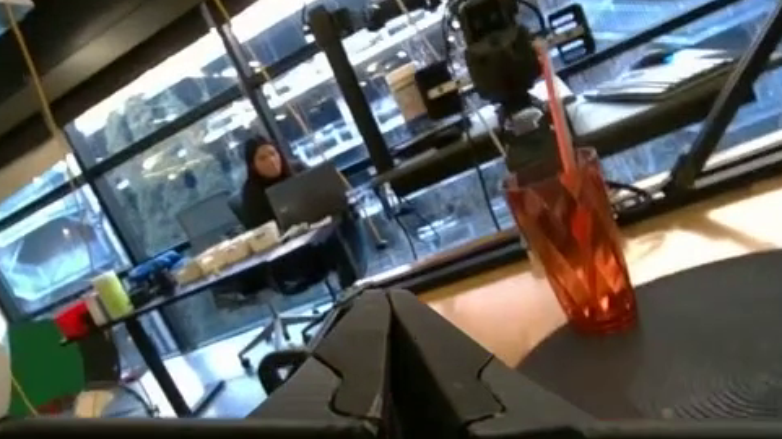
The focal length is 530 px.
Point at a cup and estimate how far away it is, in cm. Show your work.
Pixel: (558, 202)
Edge pixels: (552, 175), (595, 332)
Size in the image = sqrt((595 - 552)**2 + (332 - 175)**2) = 163 px
Real size ~ 15.8 cm
Distance from the camera = focal length * real size / size in the image = 530 * 15.8 / 163 = 51.4 cm
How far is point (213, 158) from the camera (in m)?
3.75
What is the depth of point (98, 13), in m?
3.43
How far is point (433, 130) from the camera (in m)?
1.24
